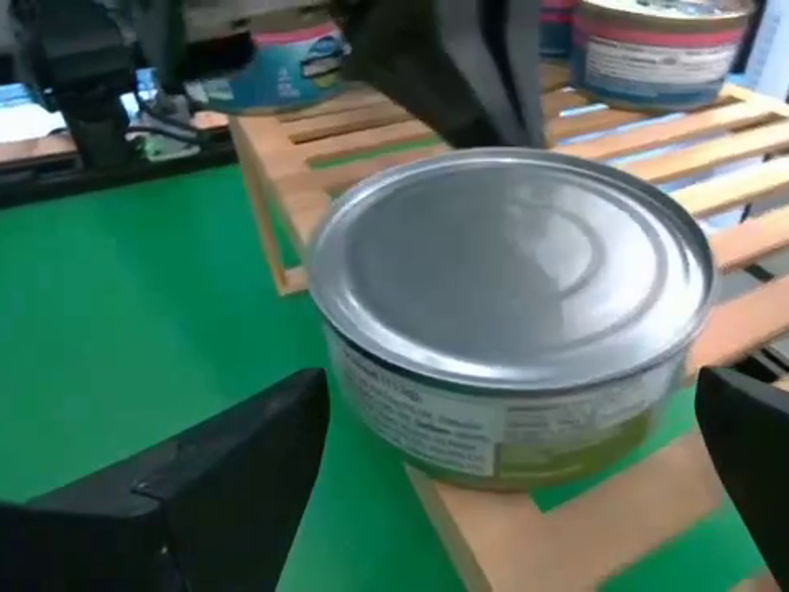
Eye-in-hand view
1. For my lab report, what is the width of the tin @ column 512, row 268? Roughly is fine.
about 80 mm
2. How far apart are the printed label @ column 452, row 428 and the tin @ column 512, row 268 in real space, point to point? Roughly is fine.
about 35 mm
